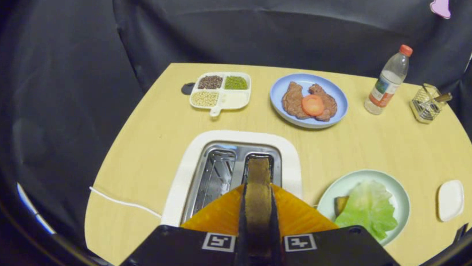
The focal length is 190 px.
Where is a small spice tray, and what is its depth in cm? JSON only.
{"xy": [218, 98], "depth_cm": 45.4}
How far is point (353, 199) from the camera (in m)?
0.262
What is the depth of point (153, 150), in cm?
32.9
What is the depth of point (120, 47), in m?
0.521
